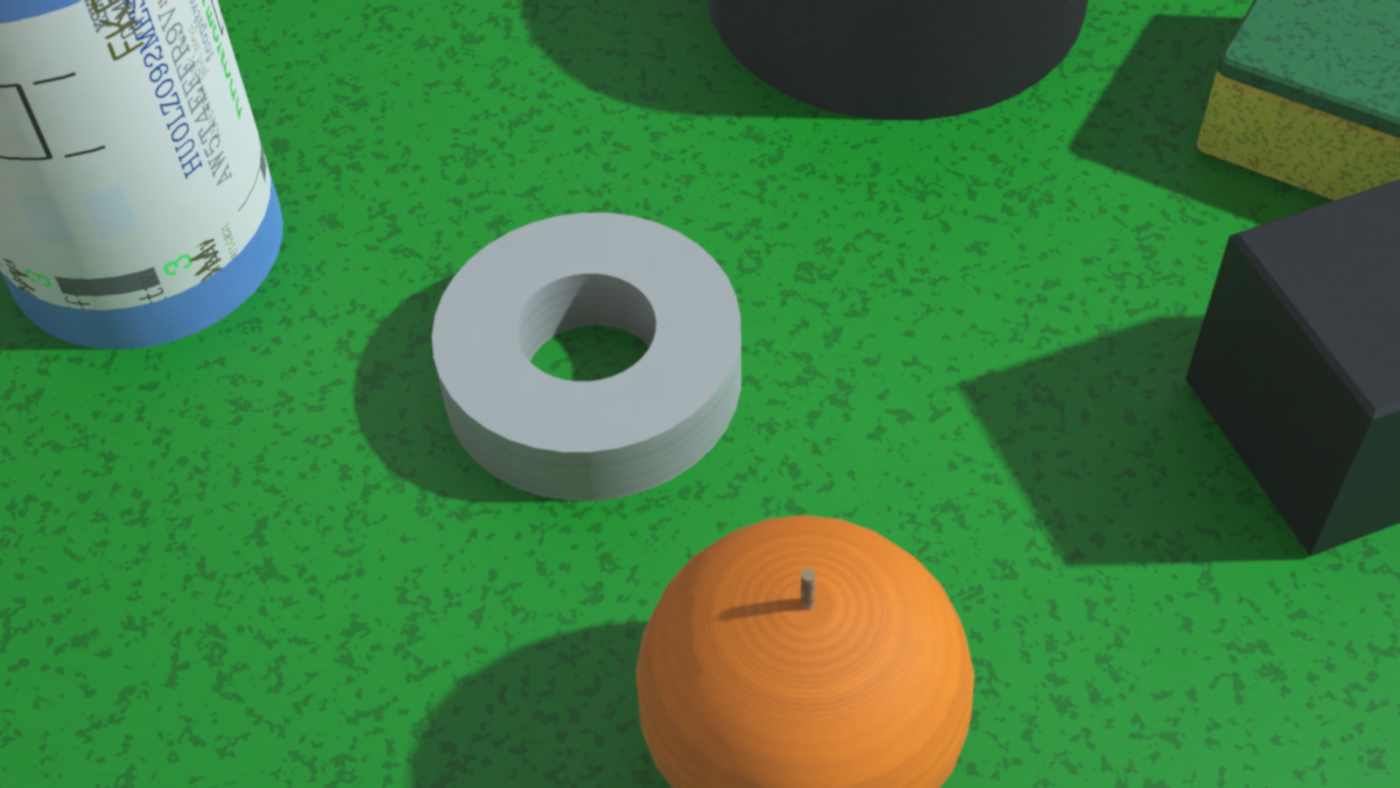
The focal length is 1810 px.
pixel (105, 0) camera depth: 36.2 centimeters.
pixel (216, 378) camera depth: 43.1 centimeters.
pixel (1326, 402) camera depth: 36.6 centimeters.
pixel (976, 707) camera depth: 37.3 centimeters.
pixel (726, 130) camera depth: 47.7 centimeters.
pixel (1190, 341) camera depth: 43.0 centimeters.
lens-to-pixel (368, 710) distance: 37.6 centimeters.
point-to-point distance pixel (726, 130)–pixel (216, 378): 14.6 centimeters.
